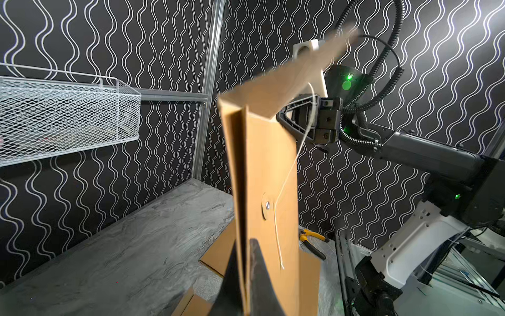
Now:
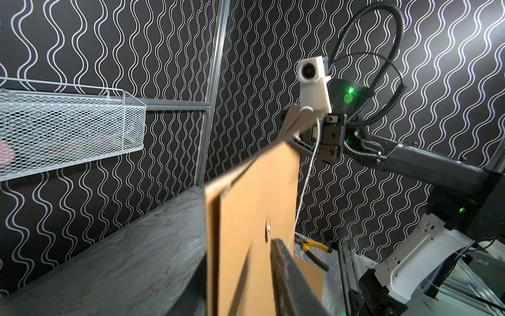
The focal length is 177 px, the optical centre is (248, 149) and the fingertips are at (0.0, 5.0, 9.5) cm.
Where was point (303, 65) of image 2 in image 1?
[299, 48]
